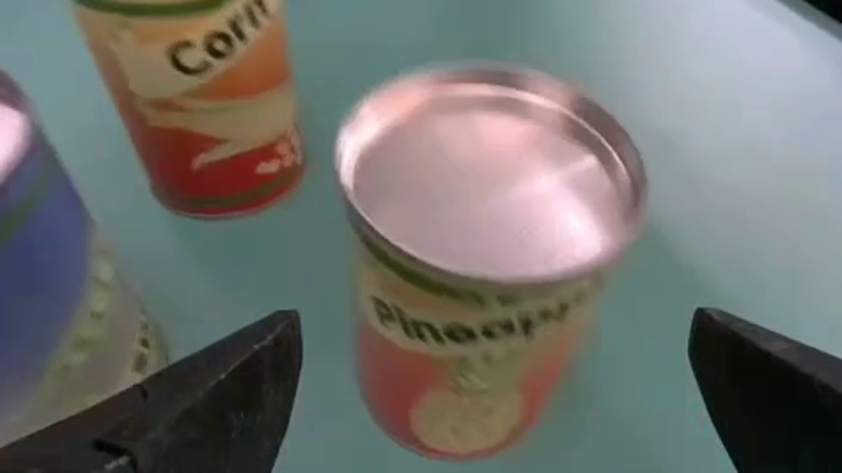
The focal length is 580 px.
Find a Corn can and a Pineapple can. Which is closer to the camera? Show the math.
Corn can: at (185, 52), depth ≈ 17.5 cm
Pineapple can: at (486, 247), depth ≈ 11.3 cm
Comparison: 11.3 < 17.5
Closer to the camera: Pineapple can
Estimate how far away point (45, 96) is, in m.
0.277
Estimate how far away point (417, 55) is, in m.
0.326
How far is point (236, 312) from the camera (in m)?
0.209
